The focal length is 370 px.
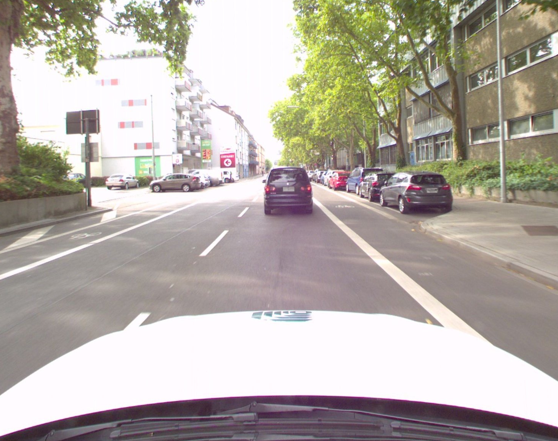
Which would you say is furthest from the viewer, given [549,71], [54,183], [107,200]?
[107,200]

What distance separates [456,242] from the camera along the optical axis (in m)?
7.67

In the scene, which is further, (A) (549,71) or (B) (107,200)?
(B) (107,200)

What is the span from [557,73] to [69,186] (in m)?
23.8

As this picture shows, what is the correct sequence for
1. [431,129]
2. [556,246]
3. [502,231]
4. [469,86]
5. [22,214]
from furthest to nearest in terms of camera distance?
[431,129], [469,86], [22,214], [502,231], [556,246]

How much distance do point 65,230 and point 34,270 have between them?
18.9 feet

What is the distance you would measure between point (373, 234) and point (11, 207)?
11716 millimetres

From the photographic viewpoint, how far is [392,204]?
53.0 feet

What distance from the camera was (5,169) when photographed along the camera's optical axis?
13837 millimetres

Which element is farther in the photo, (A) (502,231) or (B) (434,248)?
(A) (502,231)

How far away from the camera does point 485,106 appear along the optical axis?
23.9 meters

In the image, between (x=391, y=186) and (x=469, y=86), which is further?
(x=469, y=86)

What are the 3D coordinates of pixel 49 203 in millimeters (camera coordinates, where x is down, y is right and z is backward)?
(-711, -8925, -14355)

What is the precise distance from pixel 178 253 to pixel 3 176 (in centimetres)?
1017

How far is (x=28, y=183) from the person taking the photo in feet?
45.0

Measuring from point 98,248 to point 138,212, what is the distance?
852cm

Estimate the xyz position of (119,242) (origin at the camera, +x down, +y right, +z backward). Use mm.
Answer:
(485, -3855, -9028)

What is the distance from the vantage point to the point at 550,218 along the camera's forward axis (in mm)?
9177

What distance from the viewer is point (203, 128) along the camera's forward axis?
67.0 m

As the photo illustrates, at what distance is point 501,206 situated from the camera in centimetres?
1226

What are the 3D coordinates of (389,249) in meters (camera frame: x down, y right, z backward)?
(0.52, 2.17, -7.39)

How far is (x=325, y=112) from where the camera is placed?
2863cm

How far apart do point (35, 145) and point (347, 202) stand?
1505 centimetres
